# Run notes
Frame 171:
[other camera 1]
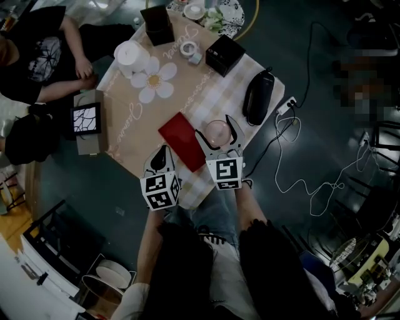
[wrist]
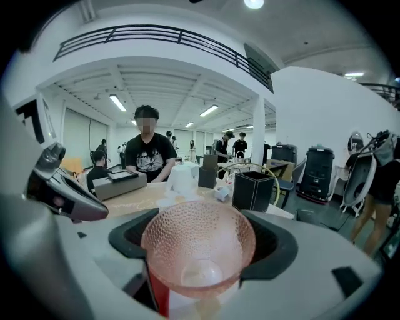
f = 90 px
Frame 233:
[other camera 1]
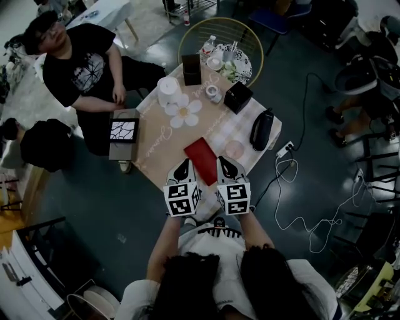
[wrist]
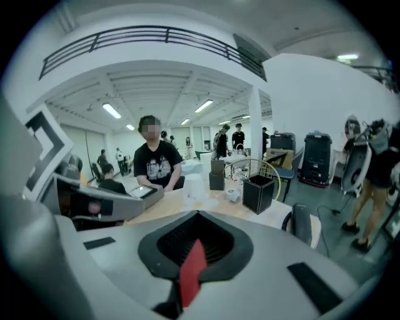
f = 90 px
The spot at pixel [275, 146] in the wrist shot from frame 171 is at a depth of 1.8 m.
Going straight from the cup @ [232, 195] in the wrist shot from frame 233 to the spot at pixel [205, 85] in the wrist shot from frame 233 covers 2.9 m.
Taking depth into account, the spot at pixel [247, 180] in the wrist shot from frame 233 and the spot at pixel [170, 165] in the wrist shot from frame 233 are 0.8 m apart.
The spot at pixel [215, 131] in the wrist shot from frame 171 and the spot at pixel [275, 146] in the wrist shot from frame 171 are 4.0 m apart.
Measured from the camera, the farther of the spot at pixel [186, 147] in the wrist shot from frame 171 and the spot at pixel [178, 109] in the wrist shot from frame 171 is the spot at pixel [186, 147] in the wrist shot from frame 171.
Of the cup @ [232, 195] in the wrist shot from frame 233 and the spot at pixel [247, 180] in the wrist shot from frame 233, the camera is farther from the cup @ [232, 195] in the wrist shot from frame 233.
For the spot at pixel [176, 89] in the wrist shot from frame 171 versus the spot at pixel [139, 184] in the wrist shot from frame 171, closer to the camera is the spot at pixel [139, 184] in the wrist shot from frame 171.
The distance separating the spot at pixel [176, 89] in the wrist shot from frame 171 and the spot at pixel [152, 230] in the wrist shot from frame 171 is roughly 3.1 m.
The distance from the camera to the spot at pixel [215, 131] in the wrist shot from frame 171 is 5.4 m.
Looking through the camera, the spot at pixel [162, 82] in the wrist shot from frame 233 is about 1.8 m away.
